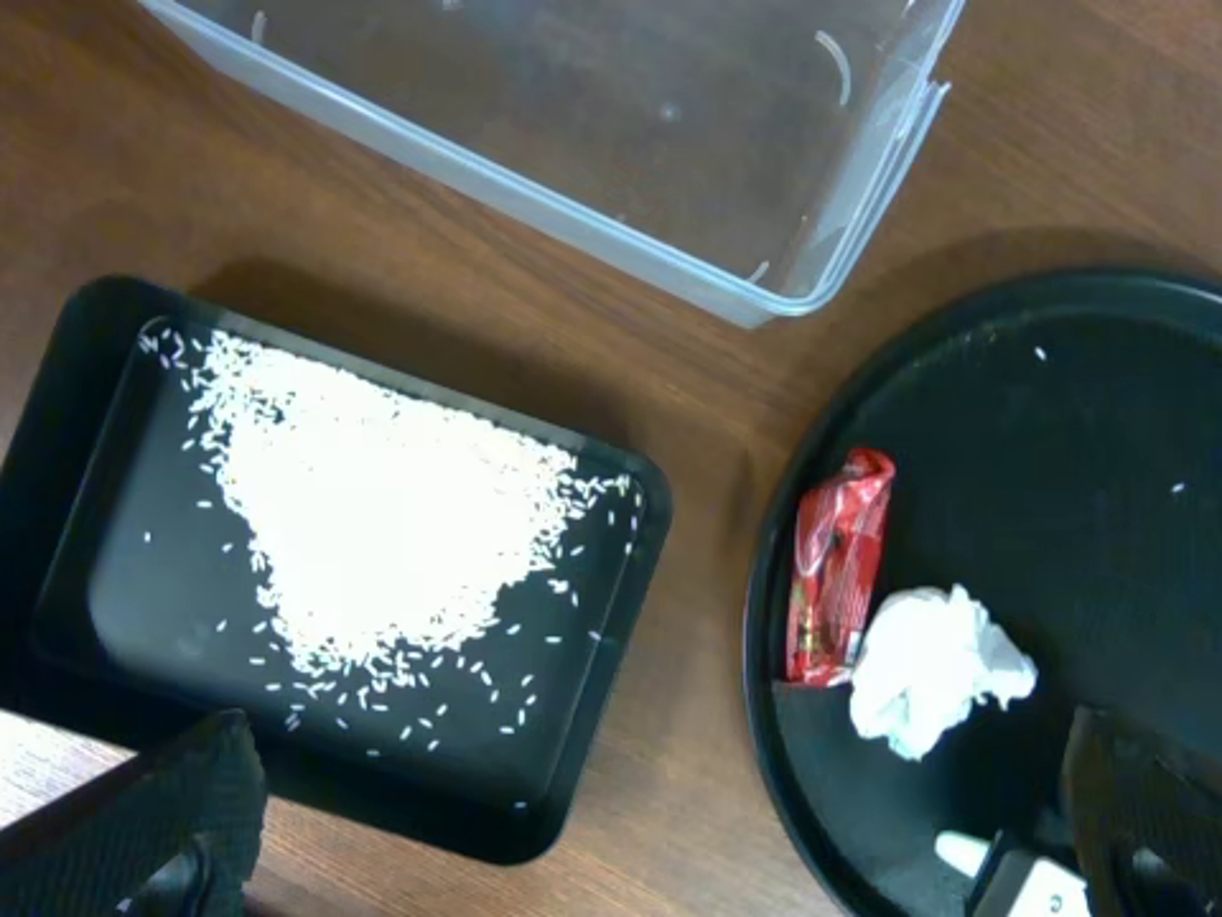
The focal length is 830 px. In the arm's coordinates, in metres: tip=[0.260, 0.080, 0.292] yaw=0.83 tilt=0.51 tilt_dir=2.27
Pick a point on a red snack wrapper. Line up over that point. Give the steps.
Red snack wrapper: pixel (833, 556)
Where the gripper would land: (618, 564)
Error right in the image ≈ 0.099 m
Error up in the image ≈ 0.006 m
Image right, in the arm's axes = (cos(yaw), sin(yaw)) = (cos(0.83), sin(0.83)) = (0.675, 0.738)
Image up, in the arm's axes = (-sin(yaw), cos(yaw)) = (-0.738, 0.675)
Move = error right × image right + error up × image up = 0.099 × (0.675, 0.738) + 0.006 × (-0.738, 0.675) = (0.062, 0.077) m
Goal = tip + move = (0.260, 0.080) + (0.062, 0.077) = (0.322, 0.157) m
Distance to move = √(0.062² + 0.077²) = 0.099 m
Lined up before moving (within 0.02 m)? 0.099 ≥ 0.02, so no
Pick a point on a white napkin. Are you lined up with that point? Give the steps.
White napkin: pixel (940, 661)
Where the gripper would land: (618, 564)
Error right in the image ≈ 0.145 m
Error up in the image ≈ -0.040 m
Image right, in the arm's axes = (cos(yaw), sin(yaw)) = (cos(0.83), sin(0.83)) = (0.675, 0.738)
Image up, in the arm's axes = (-sin(yaw), cos(yaw)) = (-0.738, 0.675)
Move = error right × image right + error up × image up = 0.145 × (0.675, 0.738) + (-0.040) × (-0.738, 0.675) = (0.127, 0.080) m
Goal = tip + move = (0.260, 0.080) + (0.127, 0.080) = (0.387, 0.160) m
Distance to move = √(0.127² + 0.080²) = 0.150 m
Lined up (within 0.02 m)? 0.150 ≥ 0.02, so no
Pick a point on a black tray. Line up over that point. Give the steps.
Black tray: pixel (82, 645)
Where the gripper would land: (618, 564)
Error right in the image ≈ -0.242 m
Error up in the image ≈ -0.039 m
Image right, in the arm's axes = (cos(yaw), sin(yaw)) = (cos(0.83), sin(0.83)) = (0.675, 0.738)
Image up, in the arm's axes = (-sin(yaw), cos(yaw)) = (-0.738, 0.675)
Move = error right × image right + error up × image up = -0.242 × (0.675, 0.738) + (-0.039) × (-0.738, 0.675) = (-0.135, -0.205) m
Goal = tip + move = (0.260, 0.080) + (-0.135, -0.205) = (0.125, -0.125) m
Distance to move = √((-0.135)² + (-0.205)²) = 0.245 m
Lined up before moving (within 0.02 m)? 0.245 ≥ 0.02, so no
